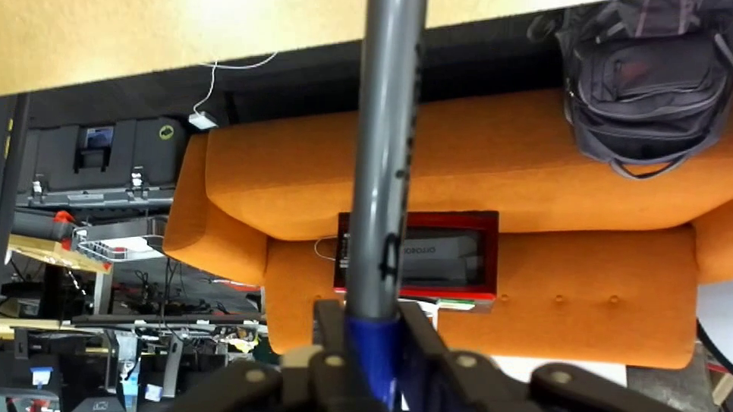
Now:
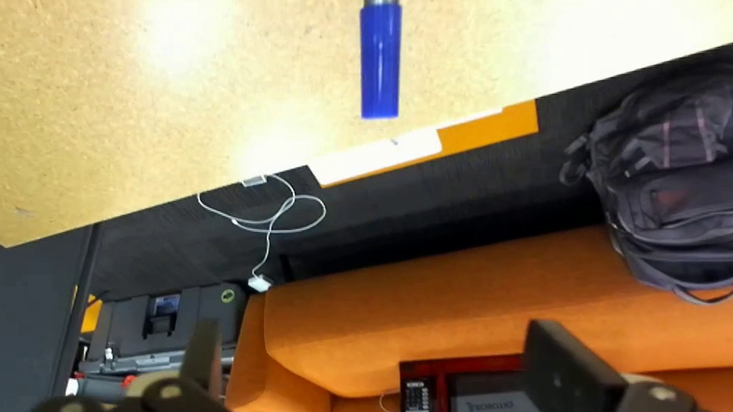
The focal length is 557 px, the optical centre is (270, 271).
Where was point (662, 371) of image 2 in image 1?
[576, 231]
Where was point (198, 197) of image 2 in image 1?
hidden
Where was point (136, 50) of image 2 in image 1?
out of view
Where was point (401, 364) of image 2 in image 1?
[341, 215]
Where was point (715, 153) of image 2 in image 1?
[688, 25]
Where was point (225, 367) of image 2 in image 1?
[163, 207]
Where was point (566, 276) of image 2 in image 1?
[513, 141]
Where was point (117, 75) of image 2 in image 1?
out of view
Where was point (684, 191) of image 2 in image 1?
[647, 64]
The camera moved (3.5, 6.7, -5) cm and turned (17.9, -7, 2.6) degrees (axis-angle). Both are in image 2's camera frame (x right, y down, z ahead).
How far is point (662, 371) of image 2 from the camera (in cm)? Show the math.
Match in image 1: (576, 231)
Lens distortion: small
Corrected for the turn = (576, 231) rotated by (-17.9, 7, -2.6) degrees = (682, 395)
Parallax in y = 395 - 371 = 24 px
Pixels from centre = 395 - 271 = 124 px
Depth = (focal length * move down - pixels from centre * move ahead) / parallax = (557 * 6.7 - 124 * (-5)) / 24 = (3731.9 - (-620)) / 24 = 4351.9 / 24 = 181.3 cm
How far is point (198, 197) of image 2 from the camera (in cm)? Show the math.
Match in image 1: hidden, so can't triangulate
Estimated depth ~ 186.7 cm
